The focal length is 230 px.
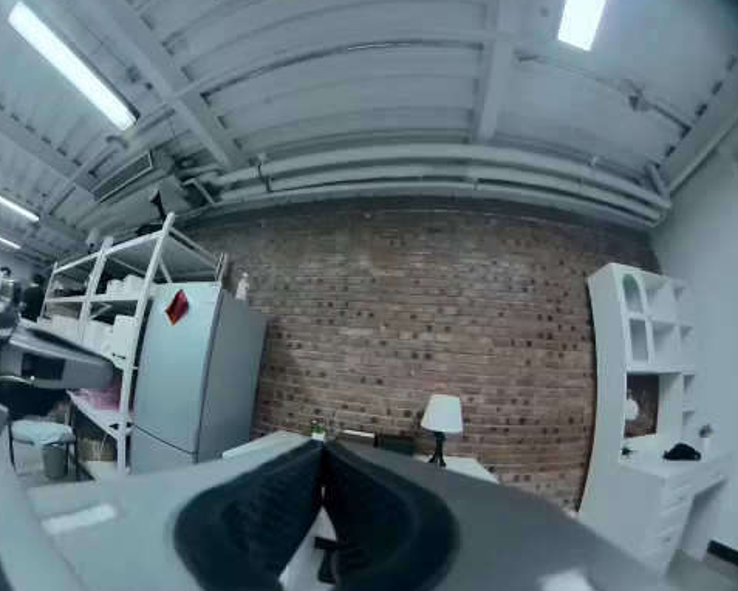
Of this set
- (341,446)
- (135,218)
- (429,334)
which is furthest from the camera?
(135,218)

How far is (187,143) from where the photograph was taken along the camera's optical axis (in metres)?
1.600

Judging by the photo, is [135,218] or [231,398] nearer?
[231,398]

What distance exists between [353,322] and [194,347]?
959mm

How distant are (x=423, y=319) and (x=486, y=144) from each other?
51.86 inches

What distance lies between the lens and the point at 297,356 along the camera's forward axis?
4.850 feet

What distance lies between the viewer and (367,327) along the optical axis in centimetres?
151.0

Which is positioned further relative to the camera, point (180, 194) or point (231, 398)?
point (180, 194)

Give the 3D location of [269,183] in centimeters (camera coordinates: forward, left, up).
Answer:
(168.6, 74.7, 91.1)

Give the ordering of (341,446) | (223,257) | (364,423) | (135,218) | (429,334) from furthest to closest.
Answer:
1. (135,218)
2. (223,257)
3. (429,334)
4. (364,423)
5. (341,446)

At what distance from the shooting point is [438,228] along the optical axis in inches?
67.76

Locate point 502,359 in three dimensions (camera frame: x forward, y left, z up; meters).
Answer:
(1.370, -0.834, -0.374)

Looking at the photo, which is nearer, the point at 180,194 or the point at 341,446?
the point at 341,446

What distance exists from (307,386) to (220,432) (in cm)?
60.6

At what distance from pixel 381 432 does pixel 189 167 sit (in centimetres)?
277.3

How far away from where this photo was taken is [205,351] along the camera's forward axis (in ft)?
2.963

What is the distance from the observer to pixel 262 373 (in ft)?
4.781

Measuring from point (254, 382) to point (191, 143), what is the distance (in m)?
2.211

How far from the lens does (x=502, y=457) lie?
1.165 meters

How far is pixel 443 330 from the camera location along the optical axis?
1463mm

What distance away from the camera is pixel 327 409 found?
4.414 feet

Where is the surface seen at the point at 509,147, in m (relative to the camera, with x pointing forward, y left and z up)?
(1.681, -1.155, 1.188)

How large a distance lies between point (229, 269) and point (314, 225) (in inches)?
32.55
